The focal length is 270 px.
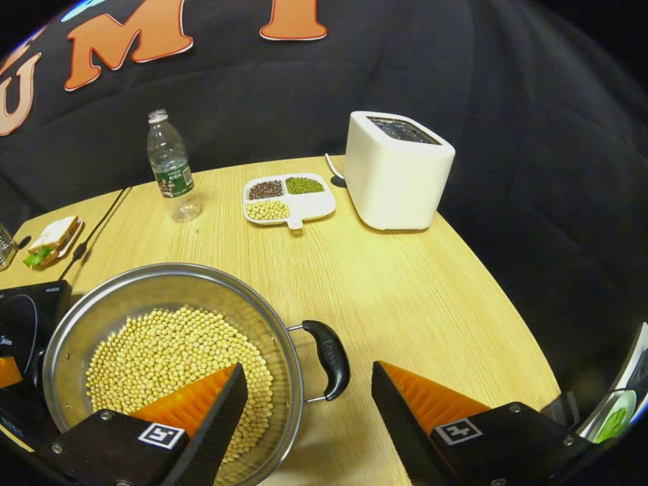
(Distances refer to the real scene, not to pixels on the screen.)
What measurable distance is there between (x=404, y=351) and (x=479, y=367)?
9.7 centimetres

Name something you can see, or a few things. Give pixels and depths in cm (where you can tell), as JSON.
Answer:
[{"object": "water bottle", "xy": [170, 166]}, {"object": "white toaster-like box", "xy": [399, 169], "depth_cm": 30.3}]

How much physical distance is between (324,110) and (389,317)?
554mm

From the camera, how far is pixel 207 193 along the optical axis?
0.499 m

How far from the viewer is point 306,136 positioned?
618mm

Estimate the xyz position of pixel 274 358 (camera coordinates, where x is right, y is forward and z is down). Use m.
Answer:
(-0.041, 0.200, 0.111)

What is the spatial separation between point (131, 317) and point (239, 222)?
0.244m

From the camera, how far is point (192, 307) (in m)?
0.258

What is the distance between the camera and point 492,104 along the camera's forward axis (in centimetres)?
54.6

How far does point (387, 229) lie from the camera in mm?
416

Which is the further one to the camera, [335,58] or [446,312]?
[335,58]

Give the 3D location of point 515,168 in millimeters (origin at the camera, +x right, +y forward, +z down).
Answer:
(531, 561, -238)

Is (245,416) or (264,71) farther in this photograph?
(264,71)

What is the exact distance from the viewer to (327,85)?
52.8 cm

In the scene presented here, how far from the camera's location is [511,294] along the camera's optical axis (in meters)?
0.639

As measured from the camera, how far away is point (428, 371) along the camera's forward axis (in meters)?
0.231

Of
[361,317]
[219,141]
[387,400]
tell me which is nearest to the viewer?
[387,400]
